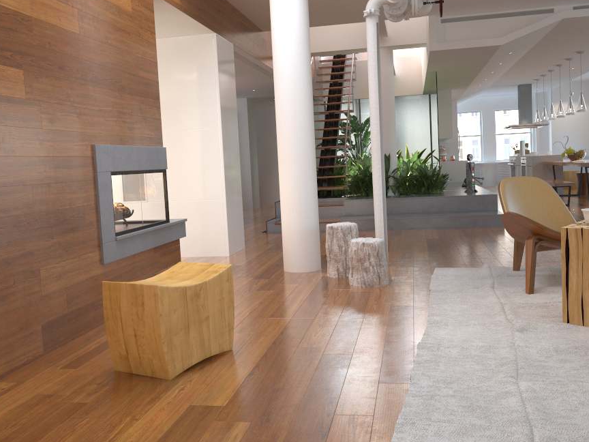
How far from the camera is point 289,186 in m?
5.08

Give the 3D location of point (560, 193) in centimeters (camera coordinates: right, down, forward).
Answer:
(543, -56, 1230)

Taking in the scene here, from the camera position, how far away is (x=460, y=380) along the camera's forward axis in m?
2.45

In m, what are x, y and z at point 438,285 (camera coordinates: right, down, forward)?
(1.03, 0.46, 4.31)

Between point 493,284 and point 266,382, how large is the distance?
7.31 feet

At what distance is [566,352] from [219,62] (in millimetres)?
4530

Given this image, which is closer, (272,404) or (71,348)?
(272,404)

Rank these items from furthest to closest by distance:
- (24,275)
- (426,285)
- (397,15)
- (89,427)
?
(397,15) → (426,285) → (24,275) → (89,427)

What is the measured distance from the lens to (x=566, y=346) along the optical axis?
284cm

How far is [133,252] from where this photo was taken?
4.11 meters

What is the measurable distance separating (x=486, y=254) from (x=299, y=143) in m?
2.05

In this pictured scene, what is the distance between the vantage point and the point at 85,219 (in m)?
3.56

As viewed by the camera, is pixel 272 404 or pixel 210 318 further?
pixel 210 318

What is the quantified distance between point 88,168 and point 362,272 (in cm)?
201

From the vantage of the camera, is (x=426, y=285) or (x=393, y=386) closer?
(x=393, y=386)

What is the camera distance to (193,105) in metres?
6.19

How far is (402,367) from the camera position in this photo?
105 inches

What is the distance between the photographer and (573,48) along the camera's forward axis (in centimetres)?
960

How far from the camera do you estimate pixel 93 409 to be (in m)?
2.39

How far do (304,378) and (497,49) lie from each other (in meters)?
6.51

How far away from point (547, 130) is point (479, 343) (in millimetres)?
15352

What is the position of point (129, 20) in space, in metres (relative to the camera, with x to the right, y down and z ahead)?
(-1.15, -1.39, 4.18)

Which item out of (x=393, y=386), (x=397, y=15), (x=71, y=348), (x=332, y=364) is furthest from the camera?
(x=397, y=15)
